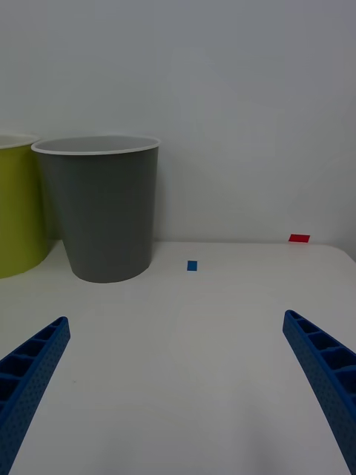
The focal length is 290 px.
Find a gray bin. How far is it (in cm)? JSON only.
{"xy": [101, 208], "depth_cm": 45.1}
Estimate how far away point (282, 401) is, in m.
0.30
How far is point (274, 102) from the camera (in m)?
0.51
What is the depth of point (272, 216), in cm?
60.6
